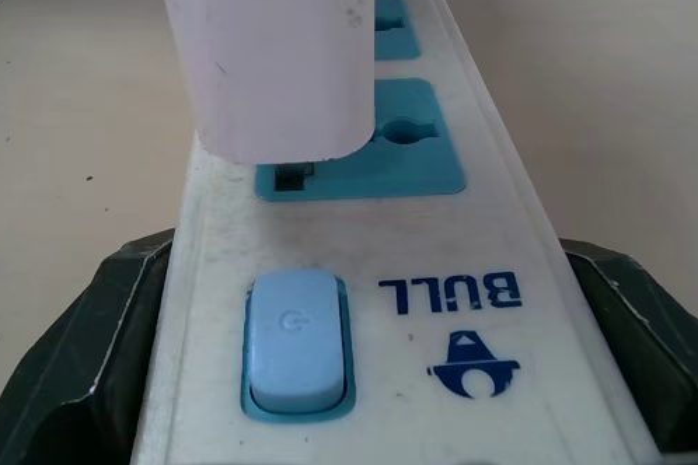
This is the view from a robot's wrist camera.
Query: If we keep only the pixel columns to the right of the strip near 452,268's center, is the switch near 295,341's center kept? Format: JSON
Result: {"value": "no"}
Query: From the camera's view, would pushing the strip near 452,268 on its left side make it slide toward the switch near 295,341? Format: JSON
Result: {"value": "no"}
